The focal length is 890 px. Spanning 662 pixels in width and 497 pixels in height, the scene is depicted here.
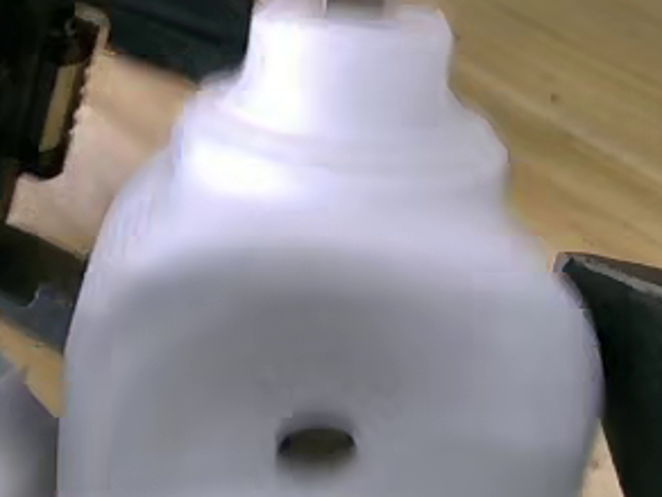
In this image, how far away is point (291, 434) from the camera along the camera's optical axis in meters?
0.087

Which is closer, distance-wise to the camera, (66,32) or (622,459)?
(622,459)

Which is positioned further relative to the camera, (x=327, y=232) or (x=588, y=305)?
(x=588, y=305)

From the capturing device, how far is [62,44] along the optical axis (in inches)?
6.24

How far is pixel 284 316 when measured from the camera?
8.1cm

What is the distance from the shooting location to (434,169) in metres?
0.082

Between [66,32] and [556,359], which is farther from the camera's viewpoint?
[66,32]

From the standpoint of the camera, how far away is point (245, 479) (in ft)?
0.291

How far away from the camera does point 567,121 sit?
0.235 metres

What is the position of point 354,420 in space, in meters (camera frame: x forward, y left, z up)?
(0.086, -0.002, -0.016)

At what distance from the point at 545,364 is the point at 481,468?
0.040ft

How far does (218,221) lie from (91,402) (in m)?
0.022

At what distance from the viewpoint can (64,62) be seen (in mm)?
160

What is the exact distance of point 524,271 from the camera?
8.2cm

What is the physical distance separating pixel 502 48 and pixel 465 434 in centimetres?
17.4

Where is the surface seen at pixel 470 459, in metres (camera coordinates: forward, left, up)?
(0.088, -0.013, -0.020)

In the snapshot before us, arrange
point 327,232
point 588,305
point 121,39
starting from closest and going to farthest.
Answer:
point 327,232 → point 588,305 → point 121,39

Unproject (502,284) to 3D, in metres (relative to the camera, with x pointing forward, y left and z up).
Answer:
(0.081, -0.014, -0.003)

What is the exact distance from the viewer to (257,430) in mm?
86

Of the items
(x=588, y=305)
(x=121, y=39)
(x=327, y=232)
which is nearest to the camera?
(x=327, y=232)

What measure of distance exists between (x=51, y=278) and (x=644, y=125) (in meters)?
0.147
